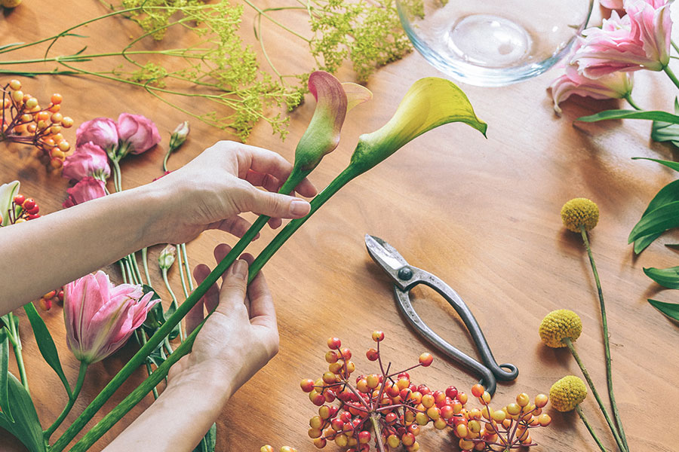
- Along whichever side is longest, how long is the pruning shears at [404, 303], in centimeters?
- Around 17.7cm long.
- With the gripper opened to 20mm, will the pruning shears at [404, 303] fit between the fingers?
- No.
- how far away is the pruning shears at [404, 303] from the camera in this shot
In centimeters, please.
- 79.6cm.
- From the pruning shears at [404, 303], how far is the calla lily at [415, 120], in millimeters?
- They're about 173mm apart.
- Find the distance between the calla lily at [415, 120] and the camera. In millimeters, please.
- The depth is 716mm.
